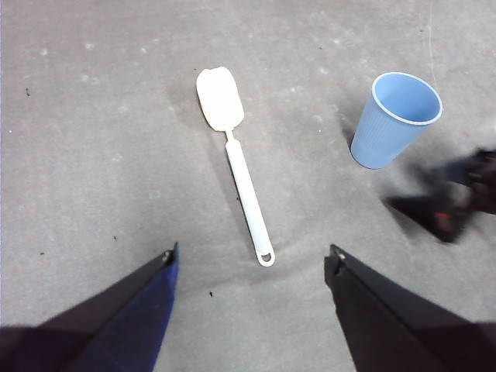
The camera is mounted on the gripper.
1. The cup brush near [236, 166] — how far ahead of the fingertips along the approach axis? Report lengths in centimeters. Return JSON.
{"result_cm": 30.3}
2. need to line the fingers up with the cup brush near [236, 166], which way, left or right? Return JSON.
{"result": "left"}
